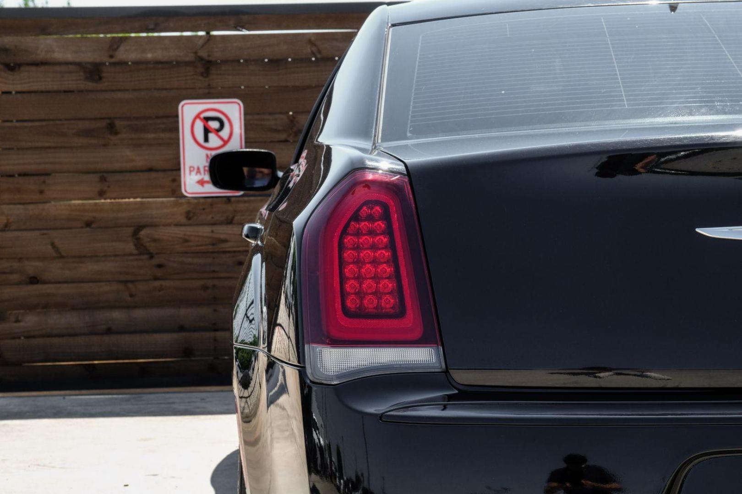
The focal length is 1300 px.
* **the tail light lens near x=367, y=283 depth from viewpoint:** 258 cm
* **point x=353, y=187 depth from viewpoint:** 262 cm
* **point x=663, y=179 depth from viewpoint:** 254 cm
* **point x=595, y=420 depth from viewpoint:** 247 cm
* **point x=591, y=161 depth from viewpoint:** 257 cm
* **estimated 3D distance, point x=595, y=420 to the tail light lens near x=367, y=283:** 52 cm
